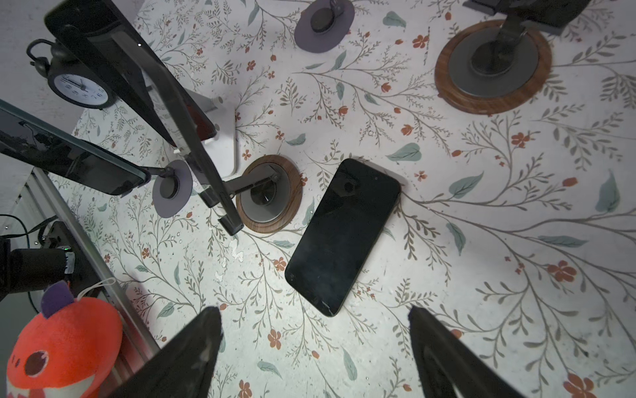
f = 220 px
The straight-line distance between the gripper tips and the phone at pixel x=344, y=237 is 14 cm.
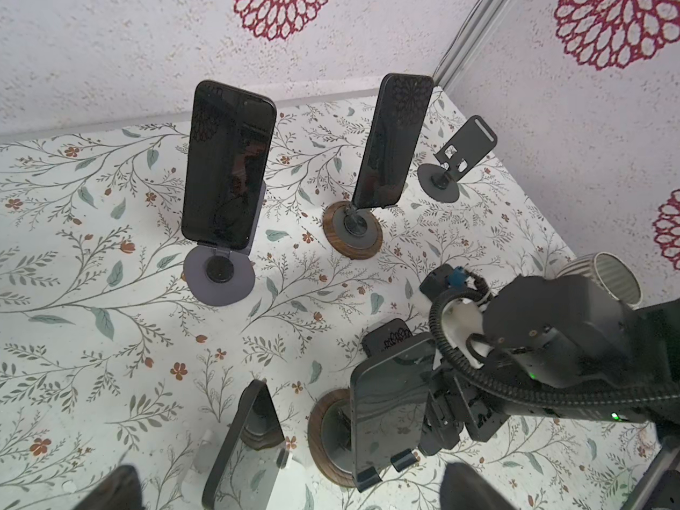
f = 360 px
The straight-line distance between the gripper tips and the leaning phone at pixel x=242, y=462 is 14 cm.
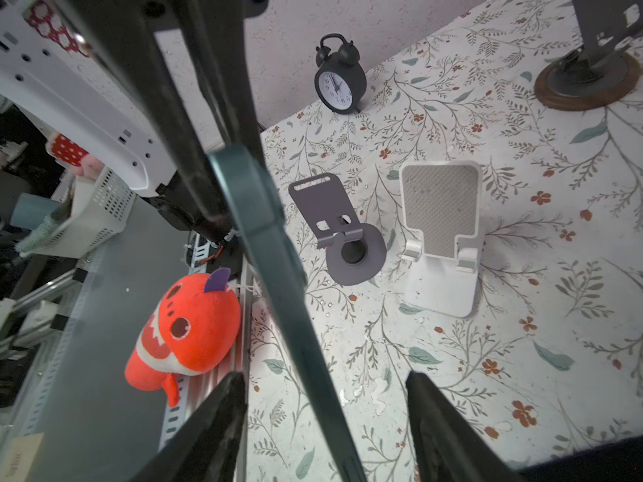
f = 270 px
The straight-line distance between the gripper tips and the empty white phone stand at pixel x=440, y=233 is 20 cm.
